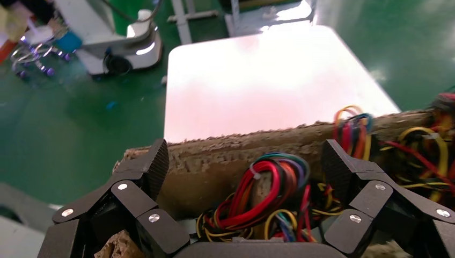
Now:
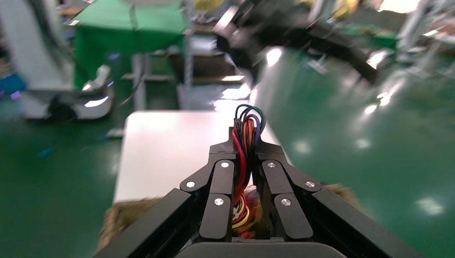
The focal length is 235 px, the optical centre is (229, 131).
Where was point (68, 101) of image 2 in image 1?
[121, 52]
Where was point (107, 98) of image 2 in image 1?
[154, 43]
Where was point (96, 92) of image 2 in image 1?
[144, 38]
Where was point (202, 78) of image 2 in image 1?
[250, 1]
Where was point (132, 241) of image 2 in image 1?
on the gripper
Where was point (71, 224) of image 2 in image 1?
hidden
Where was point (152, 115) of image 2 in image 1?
[195, 47]
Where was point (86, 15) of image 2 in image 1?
out of view
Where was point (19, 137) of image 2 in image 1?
[89, 94]
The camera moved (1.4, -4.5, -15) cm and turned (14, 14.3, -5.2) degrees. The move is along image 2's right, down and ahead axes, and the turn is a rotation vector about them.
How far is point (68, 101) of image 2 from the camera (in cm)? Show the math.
Match in image 1: (121, 52)
Lens distortion: small
Without the rotation = (121, 52) rotated by (-14, -14.3, 5.2) degrees = (55, 92)
Shift in x = 55 - 68 = -13 px
Pixels from centre = 55 - 229 = -174 px
Depth = (focal length × move right - pixels from centre × move ahead) / shift = (235 × 1.4 - (-174) × (-15)) / (-13) = (329 - 2610) / (-13) = -2281 / (-13) = 175.5 cm
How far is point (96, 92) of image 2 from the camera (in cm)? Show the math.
Match in image 1: (144, 38)
Lens distortion: small
Without the rotation = (144, 38) rotated by (-14, -14.3, 5.2) degrees = (86, 82)
Shift in x = 86 - 96 = -10 px
Pixels from centre = 86 - 229 = -143 px
Depth = (focal length × move right - pixels from centre × move ahead) / shift = (235 × 1.4 - (-143) × (-15)) / (-10) = (329 - 2145) / (-10) = -1816 / (-10) = 181.6 cm
